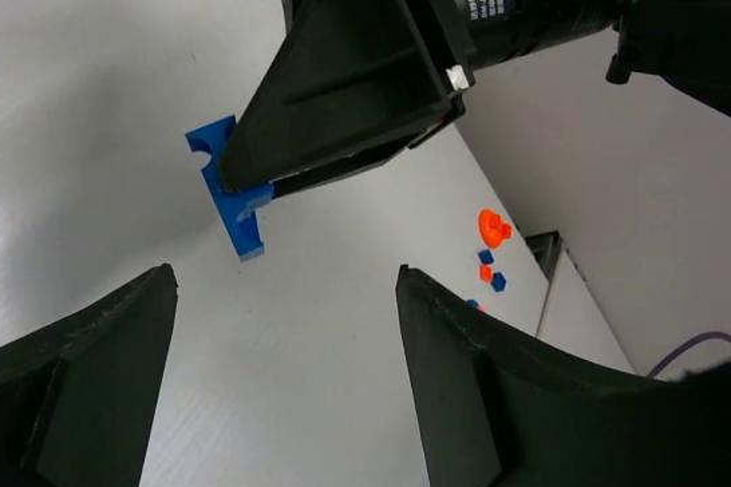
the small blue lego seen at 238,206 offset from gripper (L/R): left: 1.6 cm
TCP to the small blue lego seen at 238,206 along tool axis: 3.6 cm
